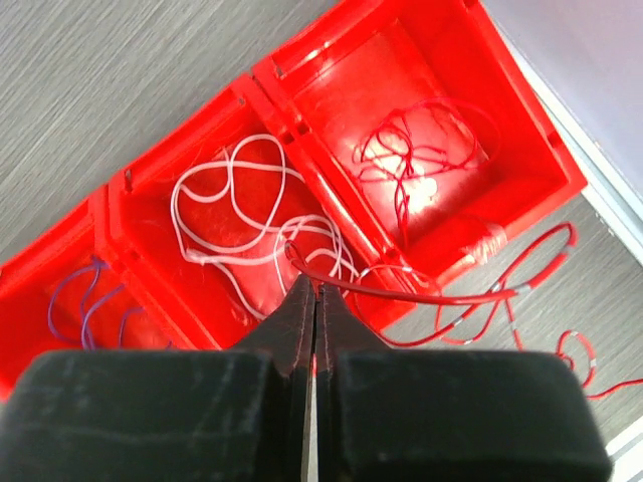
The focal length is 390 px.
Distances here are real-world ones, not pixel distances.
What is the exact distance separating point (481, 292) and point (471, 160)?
4.16 inches

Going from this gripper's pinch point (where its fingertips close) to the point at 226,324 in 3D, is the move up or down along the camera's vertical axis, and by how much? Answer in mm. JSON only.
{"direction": "down", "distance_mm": 39}

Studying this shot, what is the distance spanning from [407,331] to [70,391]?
30.6cm

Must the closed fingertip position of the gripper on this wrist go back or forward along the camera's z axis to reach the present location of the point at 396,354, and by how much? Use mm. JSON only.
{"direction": "back", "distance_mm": 115}

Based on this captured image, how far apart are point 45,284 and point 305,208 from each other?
206 millimetres

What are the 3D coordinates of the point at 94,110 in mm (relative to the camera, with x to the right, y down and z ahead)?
(-167, -95, 286)

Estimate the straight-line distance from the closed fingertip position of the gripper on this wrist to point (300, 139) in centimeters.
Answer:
9.8

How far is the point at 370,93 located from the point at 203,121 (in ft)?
0.392

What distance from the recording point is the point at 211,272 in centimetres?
29.2

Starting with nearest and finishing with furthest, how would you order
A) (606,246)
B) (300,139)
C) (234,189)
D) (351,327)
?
1. (351,327)
2. (300,139)
3. (234,189)
4. (606,246)

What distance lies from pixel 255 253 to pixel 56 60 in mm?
199

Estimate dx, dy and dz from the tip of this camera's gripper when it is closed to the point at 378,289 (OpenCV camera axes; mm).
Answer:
(36, 11, 86)

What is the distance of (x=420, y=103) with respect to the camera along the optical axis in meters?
0.287

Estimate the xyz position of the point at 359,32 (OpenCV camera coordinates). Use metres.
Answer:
(0.024, -0.136, 0.255)

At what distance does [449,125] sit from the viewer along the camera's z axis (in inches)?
11.39

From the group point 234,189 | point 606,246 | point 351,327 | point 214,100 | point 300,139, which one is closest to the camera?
point 351,327

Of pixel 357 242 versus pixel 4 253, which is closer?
pixel 357 242

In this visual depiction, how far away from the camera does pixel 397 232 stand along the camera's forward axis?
0.299 meters

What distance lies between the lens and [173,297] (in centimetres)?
22.8

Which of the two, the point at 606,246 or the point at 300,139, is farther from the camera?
the point at 606,246

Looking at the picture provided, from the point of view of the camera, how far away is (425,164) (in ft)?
0.962

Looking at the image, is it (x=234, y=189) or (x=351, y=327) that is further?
(x=234, y=189)

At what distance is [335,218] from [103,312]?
0.210 m

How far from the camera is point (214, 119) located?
0.252m

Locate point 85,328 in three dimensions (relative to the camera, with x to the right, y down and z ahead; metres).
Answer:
(-0.187, 0.070, 0.308)

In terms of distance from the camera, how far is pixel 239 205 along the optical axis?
0.294 metres

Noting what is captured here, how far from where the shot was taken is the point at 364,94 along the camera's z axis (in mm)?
285
